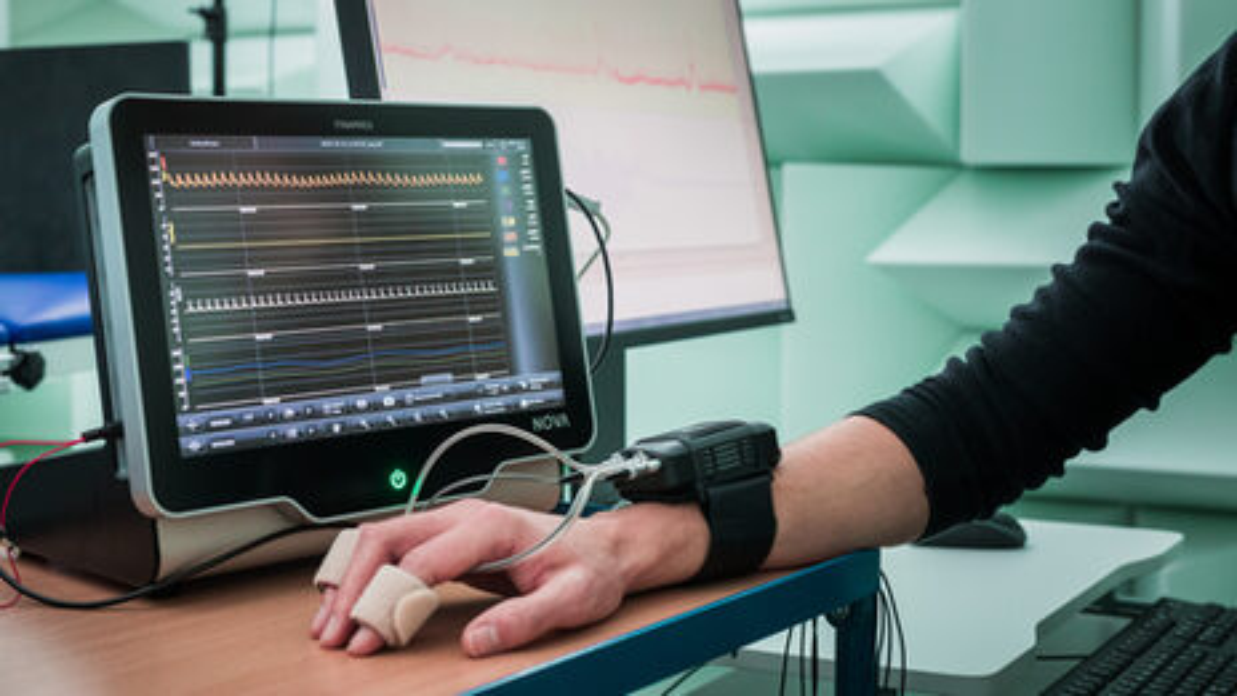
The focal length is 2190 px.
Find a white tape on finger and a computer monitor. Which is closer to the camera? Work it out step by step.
White tape on finger: pixel (395, 606), depth ~ 113.6 cm
Computer monitor: pixel (326, 300), depth ~ 129.4 cm
Comparison: 113.6 < 129.4
Closer to the camera: white tape on finger
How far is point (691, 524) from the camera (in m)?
1.265
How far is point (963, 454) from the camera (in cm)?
138.7
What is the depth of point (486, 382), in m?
1.359
